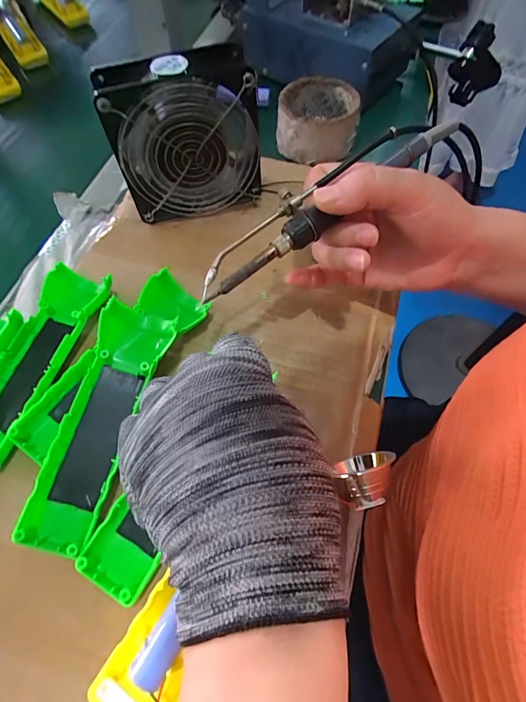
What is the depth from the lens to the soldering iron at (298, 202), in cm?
25.2
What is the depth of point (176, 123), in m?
0.310
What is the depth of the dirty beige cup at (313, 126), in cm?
42.4
